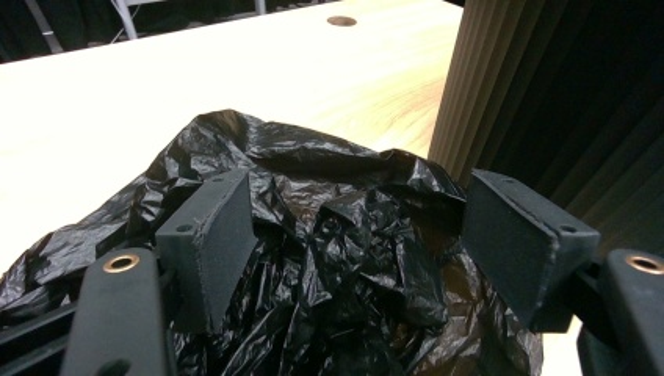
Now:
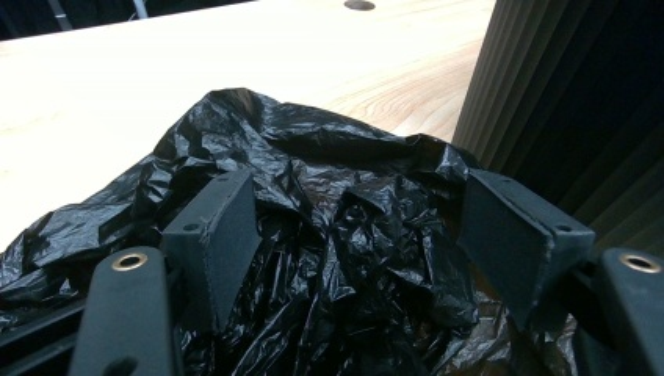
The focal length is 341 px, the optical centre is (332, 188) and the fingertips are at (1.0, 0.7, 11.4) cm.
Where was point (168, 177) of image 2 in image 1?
[160, 197]
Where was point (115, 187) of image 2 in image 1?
[109, 206]
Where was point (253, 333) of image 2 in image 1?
[241, 338]
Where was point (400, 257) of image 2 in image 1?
[375, 264]
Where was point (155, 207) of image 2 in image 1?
[148, 226]
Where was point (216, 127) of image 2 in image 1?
[204, 149]
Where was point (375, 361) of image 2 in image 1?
[352, 359]
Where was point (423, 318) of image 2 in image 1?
[399, 319]
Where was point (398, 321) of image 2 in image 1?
[376, 323]
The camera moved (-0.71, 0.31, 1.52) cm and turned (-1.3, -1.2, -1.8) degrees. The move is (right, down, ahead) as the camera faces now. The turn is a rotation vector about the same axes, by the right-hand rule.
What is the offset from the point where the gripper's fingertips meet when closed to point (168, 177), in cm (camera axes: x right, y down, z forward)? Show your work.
In image 1: (160, 197)
Lens distortion: small
Without the rotation = (160, 197) rotated by (1.3, 1.2, 1.8) degrees = (169, 184)
Disparity in y = 184 - 177 = 7 px, too small to triangulate
Depth ~ 15.2 cm
Right of the camera = (x - centre x) * depth / focal length = (168 - 332) * 15.2 / 341 = -7.3 cm
Down from the camera = (y - centre y) * depth / focal length = (177 - 188) * 15.2 / 341 = -0.5 cm
Offset = (right, down, depth) - fingertips = (-7.3, -0.5, 15.2) - (1.0, 0.7, 11.4) = (-8.3, -1.2, 3.8) cm
Between the fingers? no
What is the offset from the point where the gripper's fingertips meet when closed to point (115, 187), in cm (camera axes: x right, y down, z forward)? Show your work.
In image 1: (109, 206)
Lens distortion: small
Without the rotation = (109, 206) rotated by (1.3, 1.2, 1.8) degrees = (119, 191)
Disparity in x = 119 - 115 = 4 px, too small to triangulate
Depth ~ 19.1 cm
Right of the camera ~ -12.3 cm
Down from the camera ~ -0.1 cm
Offset = (right, down, depth) - fingertips = (-12.3, -0.1, 19.1) - (1.0, 0.7, 11.4) = (-13.3, -0.8, 7.7) cm
Between the fingers? no
